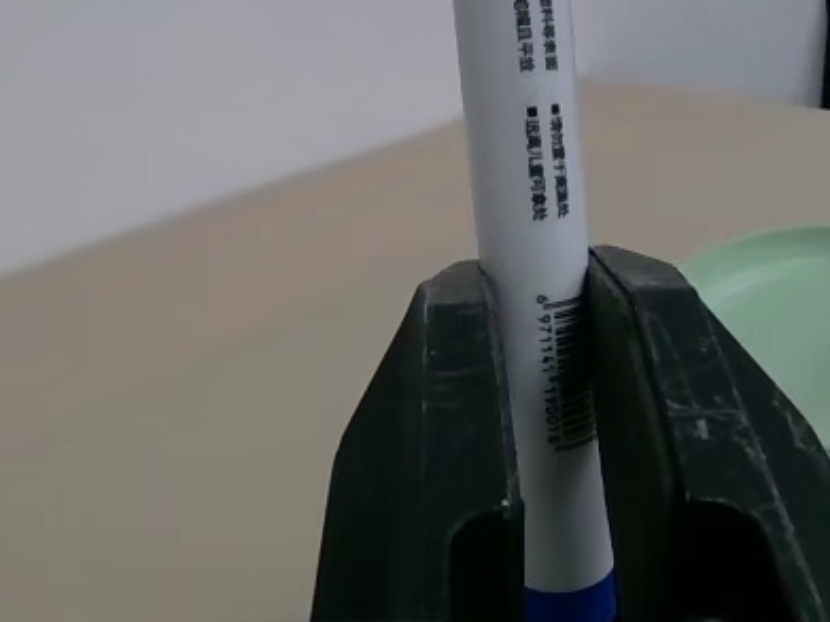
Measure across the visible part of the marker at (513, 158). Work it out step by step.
Real size ≈ 1.2 cm
Endpoints: (470, 162), (580, 152)
Size in the image = √((580 - 470)² + (162 - 152)²) = 110 px
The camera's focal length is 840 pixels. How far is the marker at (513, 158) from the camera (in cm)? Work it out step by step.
Distance from the camera = focal length · real size / size in the image = 840 · 1.2 / 110 = 9.2 cm
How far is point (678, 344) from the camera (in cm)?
7.4
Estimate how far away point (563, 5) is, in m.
0.090
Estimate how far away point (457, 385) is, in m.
0.069
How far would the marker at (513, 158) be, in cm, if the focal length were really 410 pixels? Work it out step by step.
Distance from the camera = focal length · real size / size in the image = 410 · 1.2 / 110 = 4.5 cm
